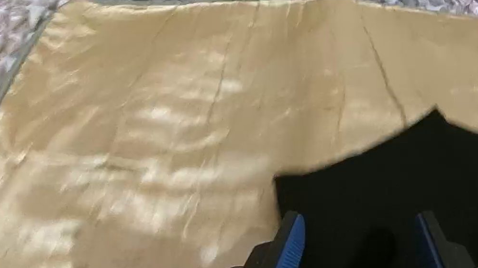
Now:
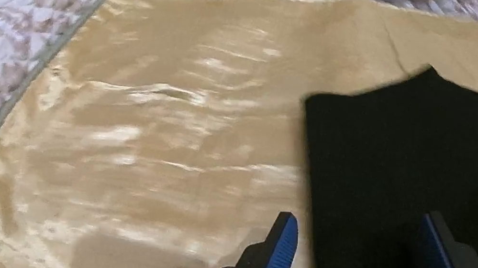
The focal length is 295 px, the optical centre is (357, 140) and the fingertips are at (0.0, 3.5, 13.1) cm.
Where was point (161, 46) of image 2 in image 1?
[109, 86]
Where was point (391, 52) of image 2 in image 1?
[377, 67]
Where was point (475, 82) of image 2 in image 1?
out of view
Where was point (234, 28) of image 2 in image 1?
[191, 53]
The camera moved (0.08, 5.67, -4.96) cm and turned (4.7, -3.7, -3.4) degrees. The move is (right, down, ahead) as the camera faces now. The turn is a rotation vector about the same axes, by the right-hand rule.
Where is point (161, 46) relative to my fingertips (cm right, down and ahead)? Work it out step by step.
Same point in image 1: (109, 86)
Lens distortion: too large to triangulate
Estimated depth ≈ 24.0 cm
Right of the camera ≈ -19.9 cm
Down from the camera ≈ -9.6 cm
From the fingertips = (right, down, depth) − fingertips = (-19.9, -9.6, 24.0) − (0.0, 3.5, 13.1) = (-19.9, -13.1, 10.9) cm
Between the fingers? no
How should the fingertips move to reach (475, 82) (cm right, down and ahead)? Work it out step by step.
Same point in image 1: out of view, so can't triangulate
Estimated depth ≈ 27.2 cm
Right of the camera ≈ 11.7 cm
Down from the camera ≈ -5.7 cm
From the fingertips = (right, down, depth) − fingertips = (11.7, -5.7, 27.2) − (0.0, 3.5, 13.1) = (11.7, -9.2, 14.1) cm
Between the fingers? no
